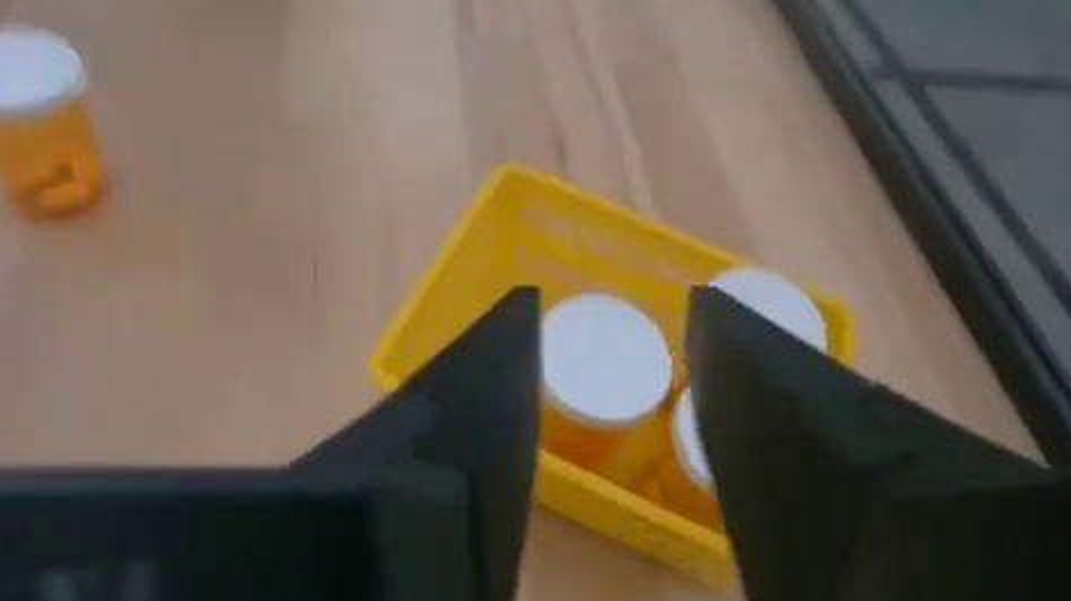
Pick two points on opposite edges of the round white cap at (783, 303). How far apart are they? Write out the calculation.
Physical size ~ 3.9 cm
Endpoints: (731, 271), (826, 329)
Apparent size = sqrt((826 - 731)**2 + (329 - 271)**2) = 111 px
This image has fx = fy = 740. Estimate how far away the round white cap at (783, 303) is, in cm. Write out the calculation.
Depth = focal length * physical size / apparent size = 740 * 3.9 / 111 = 26.0 cm
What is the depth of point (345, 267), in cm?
32.1
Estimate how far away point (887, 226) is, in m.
0.411
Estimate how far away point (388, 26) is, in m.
0.438
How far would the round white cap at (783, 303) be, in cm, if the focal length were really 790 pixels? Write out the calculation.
Depth = focal length * physical size / apparent size = 790 * 3.9 / 111 = 27.8 cm
